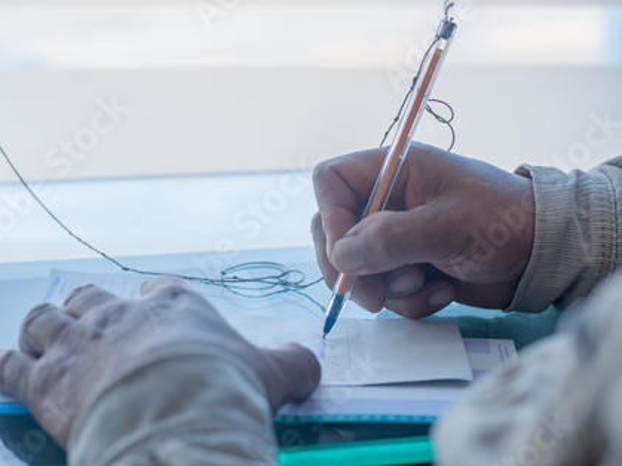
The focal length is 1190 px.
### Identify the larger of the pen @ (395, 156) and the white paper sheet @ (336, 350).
the white paper sheet

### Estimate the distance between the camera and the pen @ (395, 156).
51.5 cm

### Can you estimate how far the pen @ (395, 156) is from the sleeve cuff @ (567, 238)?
8.1 cm

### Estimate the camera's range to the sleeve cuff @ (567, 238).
50.1 cm

